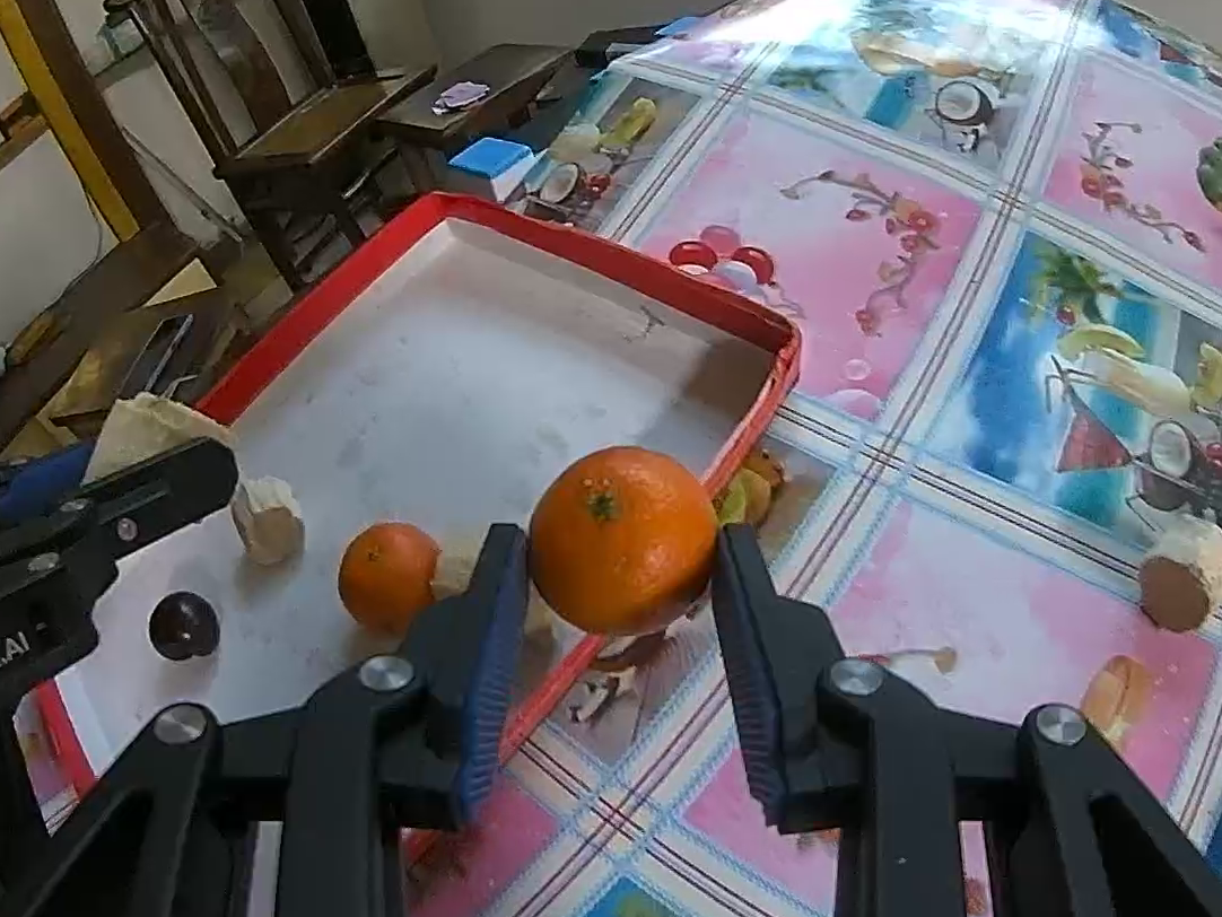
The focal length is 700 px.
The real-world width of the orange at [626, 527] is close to 3.2 centimeters.
